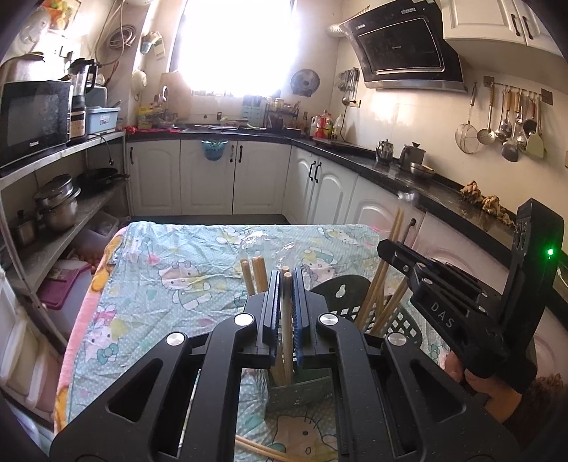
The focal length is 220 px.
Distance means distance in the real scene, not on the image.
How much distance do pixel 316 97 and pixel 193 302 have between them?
2202mm

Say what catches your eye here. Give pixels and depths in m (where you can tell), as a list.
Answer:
- black holder (401,321): 0.219 m
- hood (405,53)
- black counter (399,173)

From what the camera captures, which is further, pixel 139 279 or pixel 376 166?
pixel 376 166

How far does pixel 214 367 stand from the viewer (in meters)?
0.053

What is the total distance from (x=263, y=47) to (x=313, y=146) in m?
1.392

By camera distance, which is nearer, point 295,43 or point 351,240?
point 351,240

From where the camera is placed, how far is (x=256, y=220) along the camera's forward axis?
1.755 metres

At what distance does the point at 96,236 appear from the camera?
2.794 feet

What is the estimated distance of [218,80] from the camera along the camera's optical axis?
1.678m

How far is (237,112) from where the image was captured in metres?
1.834

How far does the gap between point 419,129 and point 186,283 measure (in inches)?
56.75

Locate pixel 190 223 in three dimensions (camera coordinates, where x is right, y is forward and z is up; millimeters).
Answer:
(-708, 1562, 24)

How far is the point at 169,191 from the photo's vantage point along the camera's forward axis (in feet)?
4.783

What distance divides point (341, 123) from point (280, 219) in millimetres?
993

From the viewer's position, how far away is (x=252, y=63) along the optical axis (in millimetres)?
1680

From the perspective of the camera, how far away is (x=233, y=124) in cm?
175.5

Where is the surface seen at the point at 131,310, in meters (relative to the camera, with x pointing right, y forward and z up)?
(-0.254, 0.280, -0.139)
